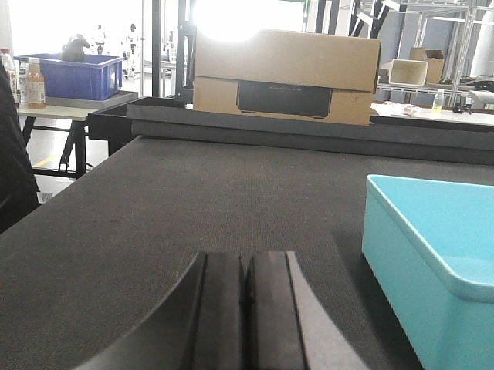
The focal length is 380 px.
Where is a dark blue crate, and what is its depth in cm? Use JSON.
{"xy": [74, 77], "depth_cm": 145.6}
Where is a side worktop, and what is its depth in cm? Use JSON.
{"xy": [54, 110], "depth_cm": 139.6}
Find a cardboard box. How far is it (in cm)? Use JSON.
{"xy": [285, 72], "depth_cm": 94.6}
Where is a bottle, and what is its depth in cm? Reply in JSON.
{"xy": [33, 80], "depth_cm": 136.8}
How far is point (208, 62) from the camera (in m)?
0.937
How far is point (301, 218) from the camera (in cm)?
57.4
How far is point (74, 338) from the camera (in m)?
0.313
